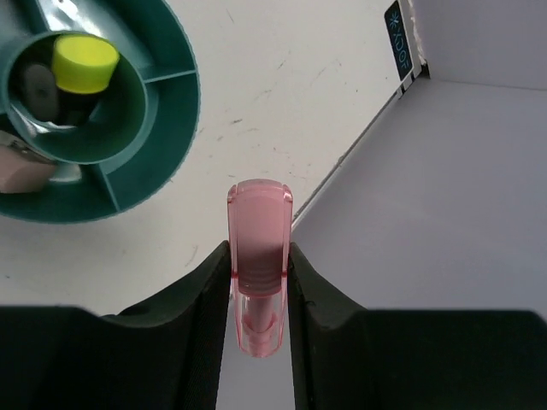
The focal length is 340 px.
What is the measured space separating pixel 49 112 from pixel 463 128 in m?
0.517

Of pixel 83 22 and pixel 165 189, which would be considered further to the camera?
pixel 165 189

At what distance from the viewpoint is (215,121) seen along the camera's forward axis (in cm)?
34.0

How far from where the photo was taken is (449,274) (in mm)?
389

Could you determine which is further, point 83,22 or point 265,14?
point 265,14

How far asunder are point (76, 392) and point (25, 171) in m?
0.191

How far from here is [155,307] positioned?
3.00 inches

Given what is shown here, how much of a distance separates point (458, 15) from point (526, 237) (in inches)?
12.26

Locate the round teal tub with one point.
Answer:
(167, 102)

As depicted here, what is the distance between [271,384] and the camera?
0.416 m

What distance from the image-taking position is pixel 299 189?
453 millimetres

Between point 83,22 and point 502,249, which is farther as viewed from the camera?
point 502,249

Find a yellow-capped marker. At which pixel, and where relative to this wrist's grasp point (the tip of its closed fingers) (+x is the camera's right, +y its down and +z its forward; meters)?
(84, 62), offset (-0.079, -0.083, -0.001)

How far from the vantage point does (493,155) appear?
444 mm

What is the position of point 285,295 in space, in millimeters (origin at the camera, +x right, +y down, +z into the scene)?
(5, 39, 152)

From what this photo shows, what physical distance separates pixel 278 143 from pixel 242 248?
28.3cm

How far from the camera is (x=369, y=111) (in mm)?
489

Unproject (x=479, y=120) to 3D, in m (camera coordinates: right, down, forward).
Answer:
(0.301, -0.132, 0.484)

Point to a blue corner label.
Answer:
(395, 30)

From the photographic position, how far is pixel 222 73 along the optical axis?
0.325 m
